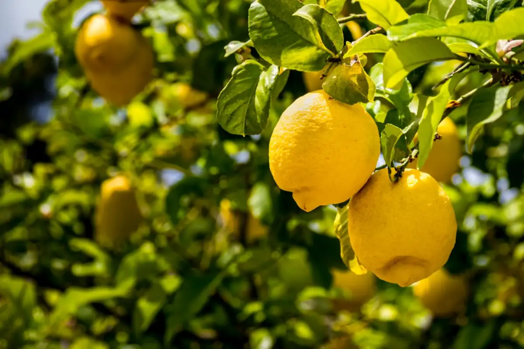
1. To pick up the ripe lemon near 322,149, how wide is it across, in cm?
7.5 centimeters
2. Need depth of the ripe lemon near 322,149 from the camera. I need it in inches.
23.8 inches
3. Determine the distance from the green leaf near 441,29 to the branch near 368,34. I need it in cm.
10.1 centimeters
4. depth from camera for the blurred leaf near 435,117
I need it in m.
0.588 meters
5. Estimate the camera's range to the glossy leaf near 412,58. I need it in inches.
21.8 inches
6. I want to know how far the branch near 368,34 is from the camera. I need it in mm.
636 millimeters
